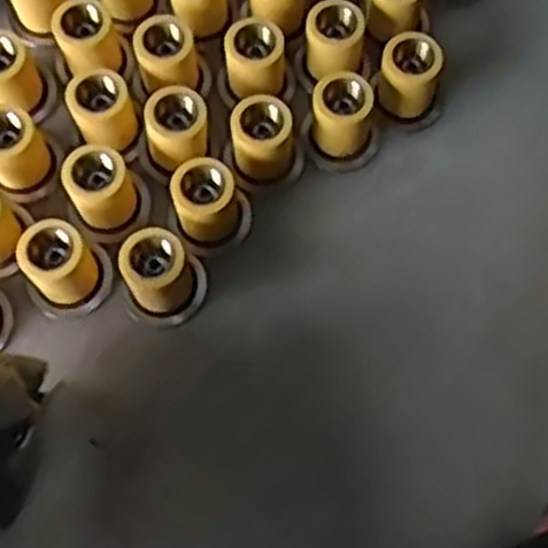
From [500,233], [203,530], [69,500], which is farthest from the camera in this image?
[500,233]

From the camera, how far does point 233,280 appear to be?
33.5 cm

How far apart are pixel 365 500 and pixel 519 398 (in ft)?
0.21

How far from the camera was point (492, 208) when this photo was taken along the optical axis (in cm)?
33.8

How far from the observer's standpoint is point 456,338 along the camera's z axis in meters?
0.32

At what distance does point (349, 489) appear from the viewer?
1.012 feet

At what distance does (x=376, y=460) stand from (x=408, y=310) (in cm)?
5.4

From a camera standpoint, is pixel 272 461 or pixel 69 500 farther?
pixel 272 461

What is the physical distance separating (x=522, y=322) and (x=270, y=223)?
3.93 inches

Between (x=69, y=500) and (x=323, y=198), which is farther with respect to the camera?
(x=323, y=198)

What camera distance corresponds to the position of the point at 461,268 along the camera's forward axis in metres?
0.33

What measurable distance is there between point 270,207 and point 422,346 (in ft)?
0.26

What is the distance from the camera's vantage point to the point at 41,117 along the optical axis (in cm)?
35.9

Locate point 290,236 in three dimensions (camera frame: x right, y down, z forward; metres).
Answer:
(0.006, -0.014, 0.341)

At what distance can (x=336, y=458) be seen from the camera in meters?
0.31

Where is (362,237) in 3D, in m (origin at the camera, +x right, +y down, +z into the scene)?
(0.033, -0.014, 0.336)

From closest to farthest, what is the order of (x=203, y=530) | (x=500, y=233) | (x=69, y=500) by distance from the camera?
(x=69, y=500) < (x=203, y=530) < (x=500, y=233)

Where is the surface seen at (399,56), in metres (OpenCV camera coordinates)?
(0.047, -0.081, 0.330)

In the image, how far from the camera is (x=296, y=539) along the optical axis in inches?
11.84

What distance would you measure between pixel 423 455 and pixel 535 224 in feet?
0.32

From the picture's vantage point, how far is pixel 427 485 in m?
0.31

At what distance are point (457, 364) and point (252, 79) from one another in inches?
5.11
